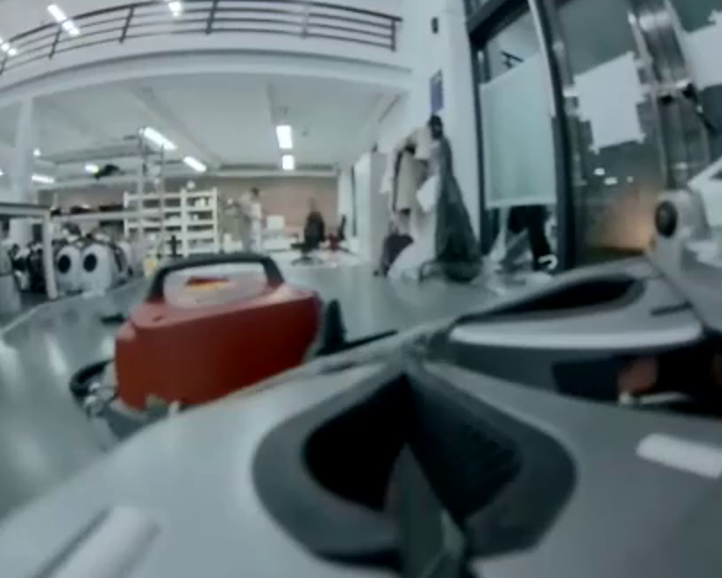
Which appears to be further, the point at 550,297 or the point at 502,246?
the point at 502,246

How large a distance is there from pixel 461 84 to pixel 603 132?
1528 millimetres

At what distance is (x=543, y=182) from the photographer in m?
1.565

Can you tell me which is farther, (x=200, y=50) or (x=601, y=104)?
(x=200, y=50)

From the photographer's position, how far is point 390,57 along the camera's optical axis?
256.2cm

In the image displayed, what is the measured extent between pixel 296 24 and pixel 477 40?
2.188 meters

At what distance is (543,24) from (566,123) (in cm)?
81.0

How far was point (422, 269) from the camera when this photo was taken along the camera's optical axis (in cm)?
215.3

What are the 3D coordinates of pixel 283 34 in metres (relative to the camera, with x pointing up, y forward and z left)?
(2.911, 2.266, 1.046)

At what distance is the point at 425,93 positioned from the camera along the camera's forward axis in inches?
92.80

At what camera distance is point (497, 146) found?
6.420 feet

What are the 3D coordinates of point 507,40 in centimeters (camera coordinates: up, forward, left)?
(218.4, 150.1, -126.6)

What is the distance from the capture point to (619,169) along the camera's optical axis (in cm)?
94.7

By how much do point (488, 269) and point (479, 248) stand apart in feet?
1.561

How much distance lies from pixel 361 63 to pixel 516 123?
213.2 centimetres

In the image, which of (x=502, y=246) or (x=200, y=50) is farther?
(x=200, y=50)

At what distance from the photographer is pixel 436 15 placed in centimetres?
184.2

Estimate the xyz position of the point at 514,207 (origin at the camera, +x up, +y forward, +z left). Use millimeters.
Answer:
(677, 1999, -1331)

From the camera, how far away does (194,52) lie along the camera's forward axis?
2.120 m

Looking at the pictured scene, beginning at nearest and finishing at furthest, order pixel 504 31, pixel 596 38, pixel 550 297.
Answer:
pixel 550 297
pixel 596 38
pixel 504 31

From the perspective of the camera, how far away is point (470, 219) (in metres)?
2.046

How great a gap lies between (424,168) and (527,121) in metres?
1.062

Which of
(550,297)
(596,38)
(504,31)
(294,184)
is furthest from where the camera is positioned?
(294,184)
